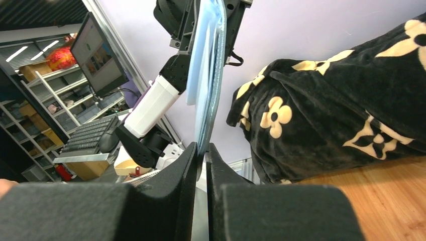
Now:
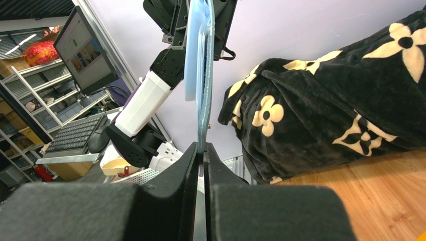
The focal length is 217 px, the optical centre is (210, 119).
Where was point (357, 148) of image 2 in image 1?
[370, 151]
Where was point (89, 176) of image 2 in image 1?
[105, 176]
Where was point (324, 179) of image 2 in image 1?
[335, 183]
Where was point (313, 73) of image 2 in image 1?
[322, 73]
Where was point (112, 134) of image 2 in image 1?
[121, 135]
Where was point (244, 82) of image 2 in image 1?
[252, 83]
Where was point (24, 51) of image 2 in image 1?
[48, 57]
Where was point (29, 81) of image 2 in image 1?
[52, 85]
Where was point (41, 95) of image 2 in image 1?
[62, 98]
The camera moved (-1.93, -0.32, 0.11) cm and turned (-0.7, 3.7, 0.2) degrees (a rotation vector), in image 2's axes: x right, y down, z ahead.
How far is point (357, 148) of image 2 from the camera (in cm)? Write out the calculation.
In image 1: (370, 151)
Lens distortion: small
With the camera's turn undone = (370, 151) rotated by (0.7, -3.7, -0.2) degrees = (349, 146)
Shift in x = 349 - 357 = -8 px, too small to triangulate
Depth by eye ≈ 53.0 cm
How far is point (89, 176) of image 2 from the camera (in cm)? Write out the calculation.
In image 1: (105, 176)
Lens distortion: small
With the camera's turn undone = (105, 176) rotated by (0.7, -3.7, -0.2) degrees = (88, 175)
Shift in x = 88 - 89 = -1 px, too small to triangulate
Depth by eye ≈ 342.7 cm
